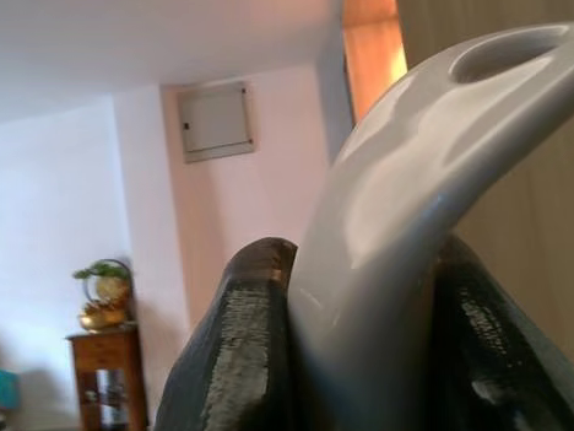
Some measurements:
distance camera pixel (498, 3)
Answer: 95.0 cm.
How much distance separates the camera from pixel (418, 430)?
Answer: 6.7 cm.
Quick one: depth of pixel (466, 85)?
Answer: 6.8 cm.
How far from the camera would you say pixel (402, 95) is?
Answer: 7.3 cm.
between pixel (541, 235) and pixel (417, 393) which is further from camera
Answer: Pixel (541, 235).
